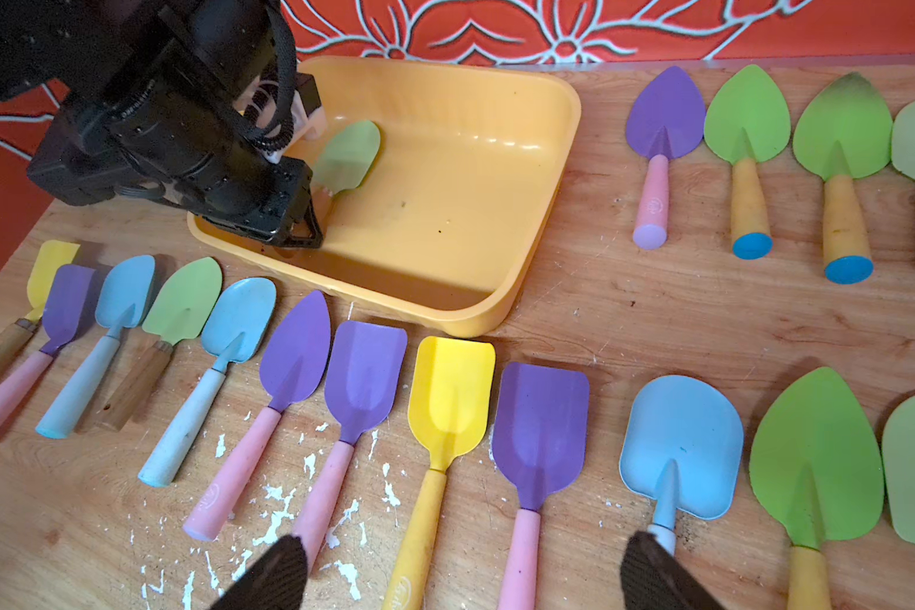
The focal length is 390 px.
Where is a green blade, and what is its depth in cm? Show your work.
Pixel: (814, 450)
Edges: (755, 494), (874, 434)
Size in pixels = √((874 - 755)² + (494 - 434)²) = 133 px
Real size ≈ 8.3 cm
Distance = focal length × real size / size in pixels = 390 × 8.3 / 133 = 24.3 cm
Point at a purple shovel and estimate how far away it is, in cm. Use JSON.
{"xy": [545, 396], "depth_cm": 31.0}
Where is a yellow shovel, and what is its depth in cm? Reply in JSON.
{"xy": [56, 253], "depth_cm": 50.3}
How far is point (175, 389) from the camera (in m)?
0.405
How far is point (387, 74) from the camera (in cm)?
46.1
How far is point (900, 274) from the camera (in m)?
0.302
